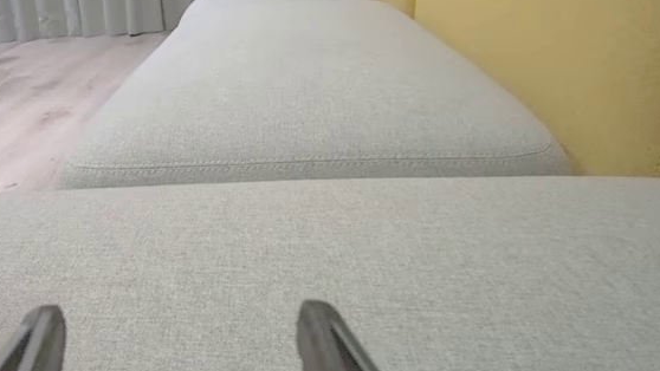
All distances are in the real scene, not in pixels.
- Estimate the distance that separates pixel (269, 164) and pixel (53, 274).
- Roughly 13.6 inches
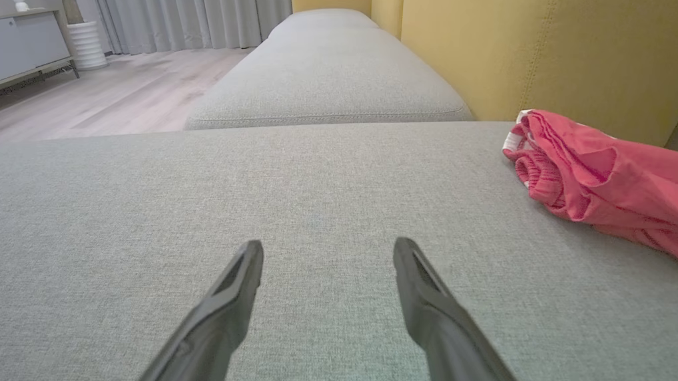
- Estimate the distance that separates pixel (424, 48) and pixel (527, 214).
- Roughly 38.3 inches
